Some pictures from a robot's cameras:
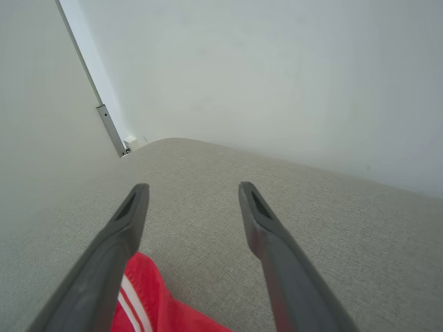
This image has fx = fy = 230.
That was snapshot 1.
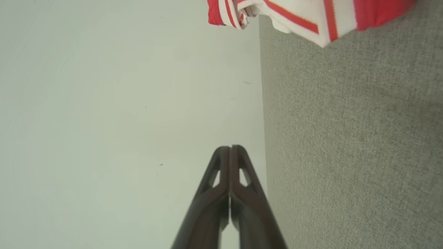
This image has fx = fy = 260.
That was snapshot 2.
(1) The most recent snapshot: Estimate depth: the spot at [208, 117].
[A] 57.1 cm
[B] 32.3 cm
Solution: A
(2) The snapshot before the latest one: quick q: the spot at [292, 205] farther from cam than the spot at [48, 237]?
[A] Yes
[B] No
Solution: B
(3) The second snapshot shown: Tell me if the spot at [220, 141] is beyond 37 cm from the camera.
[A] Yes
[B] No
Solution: A
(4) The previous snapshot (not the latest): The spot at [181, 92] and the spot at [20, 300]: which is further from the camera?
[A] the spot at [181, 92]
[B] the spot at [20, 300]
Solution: A
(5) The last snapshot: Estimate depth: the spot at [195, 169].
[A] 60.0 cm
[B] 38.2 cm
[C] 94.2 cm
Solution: A
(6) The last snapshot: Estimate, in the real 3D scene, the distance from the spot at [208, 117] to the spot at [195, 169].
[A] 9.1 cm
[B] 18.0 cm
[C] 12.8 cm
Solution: C
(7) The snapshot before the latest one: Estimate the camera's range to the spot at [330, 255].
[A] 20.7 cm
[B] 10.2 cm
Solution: A
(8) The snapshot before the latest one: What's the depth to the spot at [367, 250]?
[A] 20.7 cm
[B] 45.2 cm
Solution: A
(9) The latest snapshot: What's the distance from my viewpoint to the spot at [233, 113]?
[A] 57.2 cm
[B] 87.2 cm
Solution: A
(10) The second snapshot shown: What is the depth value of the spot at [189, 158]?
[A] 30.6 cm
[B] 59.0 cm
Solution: B
